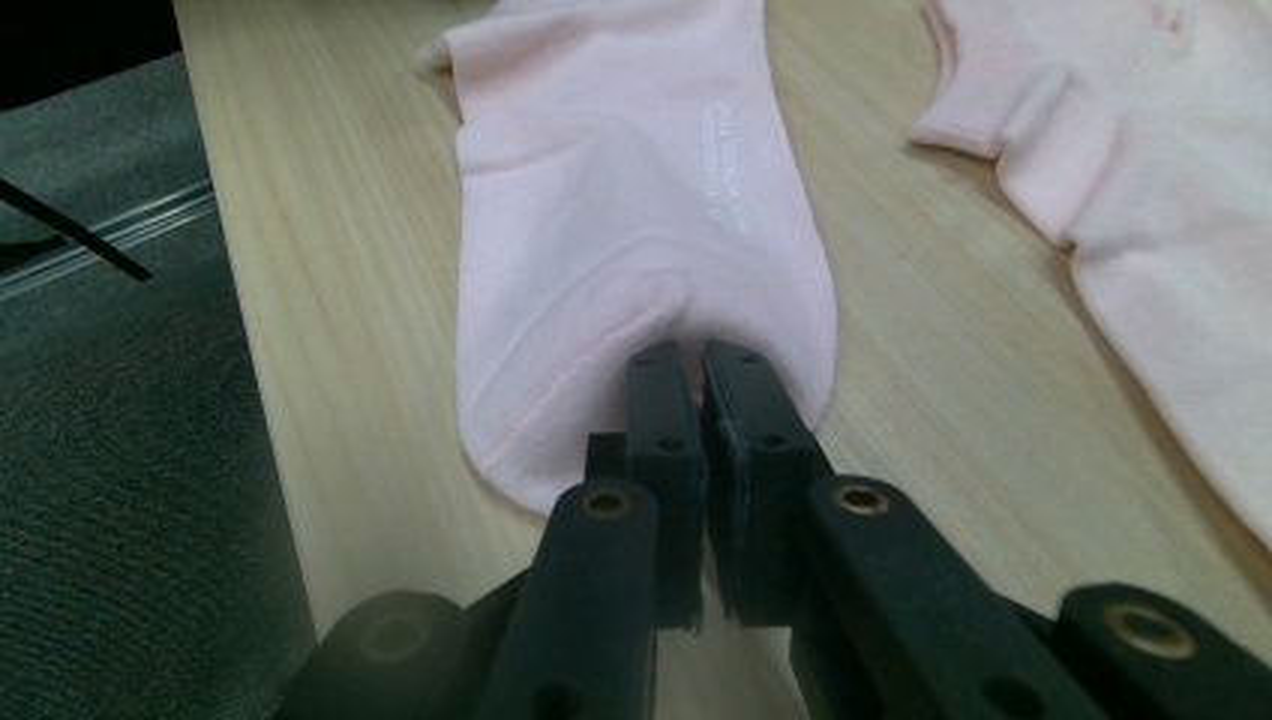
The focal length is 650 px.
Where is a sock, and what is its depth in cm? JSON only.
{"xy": [643, 244], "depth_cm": 11.6}
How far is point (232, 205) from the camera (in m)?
0.162
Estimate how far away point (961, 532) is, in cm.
10.4
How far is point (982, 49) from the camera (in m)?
0.165
